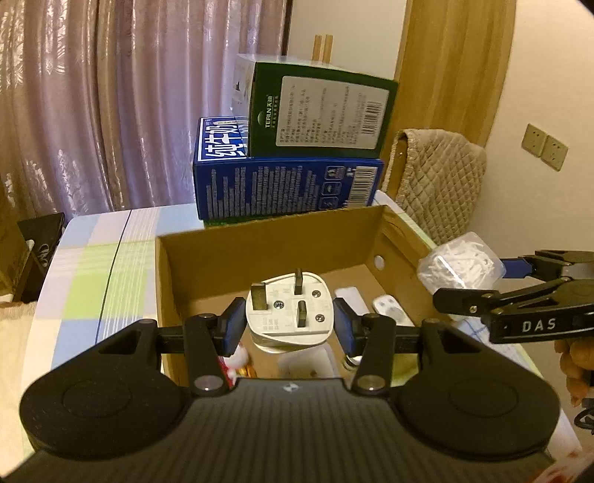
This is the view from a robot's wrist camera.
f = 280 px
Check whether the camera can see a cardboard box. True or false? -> True.
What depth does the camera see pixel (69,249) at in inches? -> 16.4 inches.
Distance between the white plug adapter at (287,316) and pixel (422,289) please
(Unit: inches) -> 11.4 inches.
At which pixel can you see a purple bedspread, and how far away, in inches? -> No purple bedspread in view, so I can't say.
